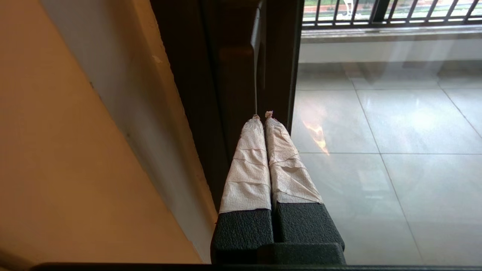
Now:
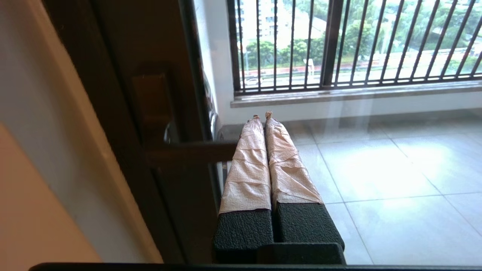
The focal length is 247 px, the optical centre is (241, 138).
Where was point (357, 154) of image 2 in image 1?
[400, 104]
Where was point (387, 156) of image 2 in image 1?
[436, 108]
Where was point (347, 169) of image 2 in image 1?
[387, 119]
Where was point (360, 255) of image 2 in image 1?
[392, 206]
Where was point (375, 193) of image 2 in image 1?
[417, 147]
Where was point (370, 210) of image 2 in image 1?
[408, 164]
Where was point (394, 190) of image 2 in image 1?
[438, 145]
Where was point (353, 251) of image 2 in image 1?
[384, 202]
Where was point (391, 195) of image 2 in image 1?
[434, 150]
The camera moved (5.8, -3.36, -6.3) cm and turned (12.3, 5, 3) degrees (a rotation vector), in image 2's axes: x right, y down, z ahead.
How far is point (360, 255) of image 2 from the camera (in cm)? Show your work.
Same point in image 1: (392, 206)
Lens distortion: small
With the camera's turn undone = (392, 206) rotated by (-12.3, -5, -3) degrees = (379, 254)
Shift in x = 379 − 360 = 19 px
Pixels from centre = 379 − 241 = 138 px
Depth = (focal length × move right − pixels from centre × move ahead) / shift = (247 × 5.8 − 138 × (-6.3)) / 19 = (1432.6 − (-869.4)) / 19 = 2302 / 19 = 121.2 cm
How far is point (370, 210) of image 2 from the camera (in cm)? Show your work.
Same point in image 1: (408, 164)
Lens distortion: small
With the camera's turn undone = (408, 164) rotated by (-12.3, -5, -3) degrees = (387, 208)
Shift in x = 387 − 370 = 17 px
Pixels from centre = 387 − 241 = 146 px
Depth = (focal length × move right − pixels from centre × move ahead) / shift = (247 × 5.8 − 146 × (-6.3)) / 17 = (1432.6 − (-919.8)) / 17 = 2352.4 / 17 = 138.4 cm
